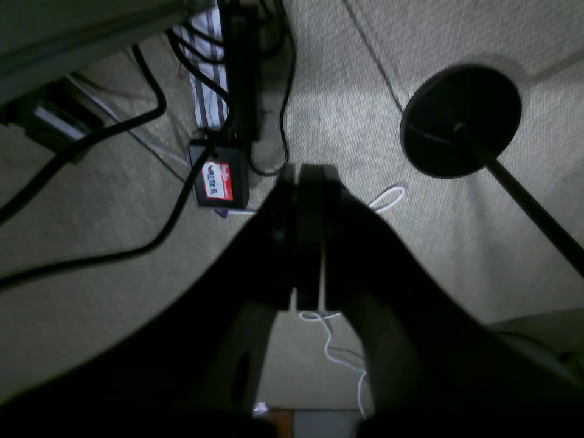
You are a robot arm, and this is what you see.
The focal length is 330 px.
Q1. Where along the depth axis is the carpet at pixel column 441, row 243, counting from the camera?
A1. About 794 millimetres from the camera.

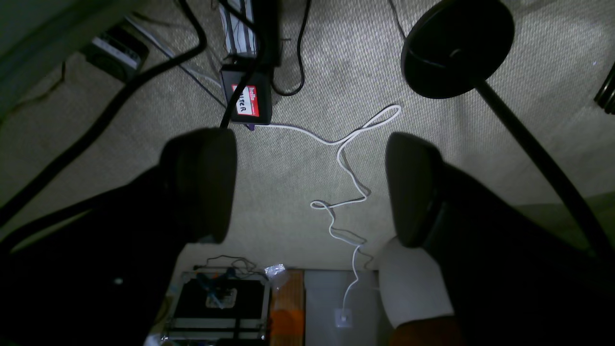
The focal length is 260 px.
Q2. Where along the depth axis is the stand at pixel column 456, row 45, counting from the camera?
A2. About 533 millimetres from the camera.

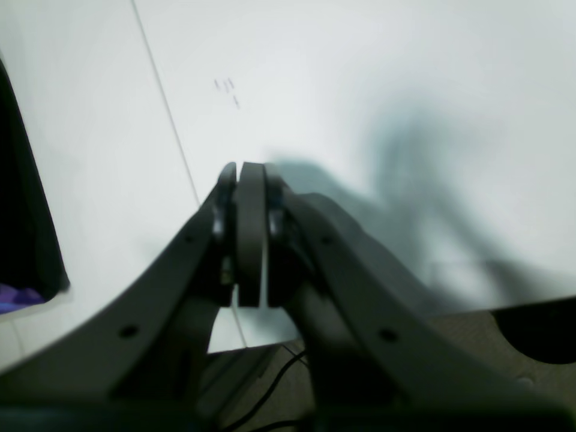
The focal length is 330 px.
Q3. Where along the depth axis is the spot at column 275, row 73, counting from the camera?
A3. About 150 millimetres from the camera.

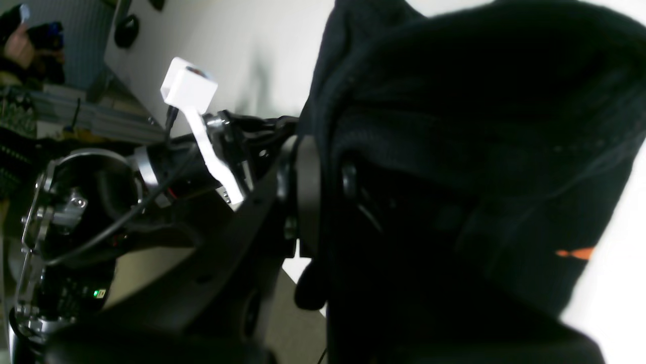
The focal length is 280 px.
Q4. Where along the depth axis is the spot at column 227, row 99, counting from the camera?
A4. About 438 millimetres from the camera.

